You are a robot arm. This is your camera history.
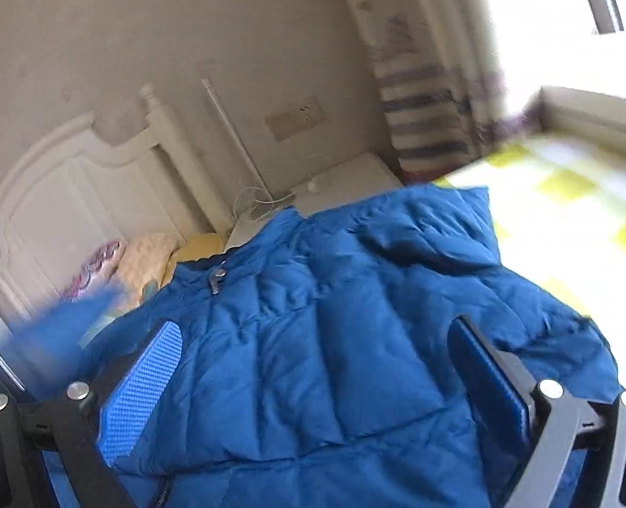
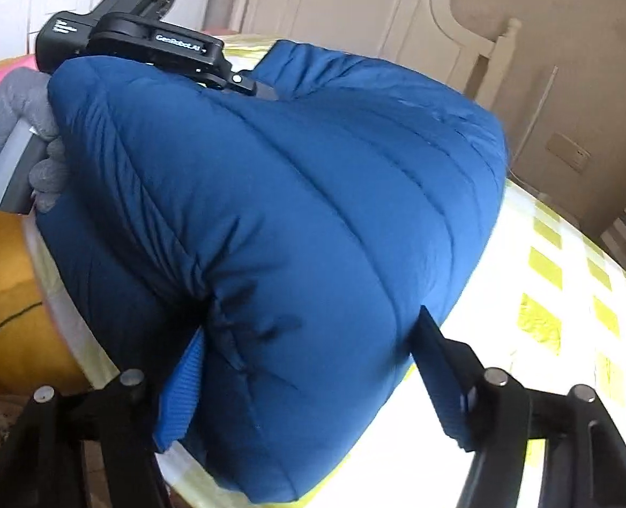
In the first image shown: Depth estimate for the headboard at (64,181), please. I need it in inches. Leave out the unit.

40.8

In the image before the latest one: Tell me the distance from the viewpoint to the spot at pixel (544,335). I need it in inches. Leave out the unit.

4.7

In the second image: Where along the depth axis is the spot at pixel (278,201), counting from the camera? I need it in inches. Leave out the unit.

3.8

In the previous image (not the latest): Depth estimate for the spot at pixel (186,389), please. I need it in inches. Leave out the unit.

7.5

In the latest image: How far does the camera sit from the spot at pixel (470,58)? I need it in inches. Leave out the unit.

39.2

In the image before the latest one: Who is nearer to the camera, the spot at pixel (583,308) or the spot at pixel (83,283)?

spot at pixel (583,308)

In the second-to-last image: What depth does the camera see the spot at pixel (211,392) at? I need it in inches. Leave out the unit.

7.2

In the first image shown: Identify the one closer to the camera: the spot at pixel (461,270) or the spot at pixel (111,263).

spot at pixel (461,270)

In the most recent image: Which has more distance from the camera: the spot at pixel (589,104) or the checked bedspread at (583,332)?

spot at pixel (589,104)

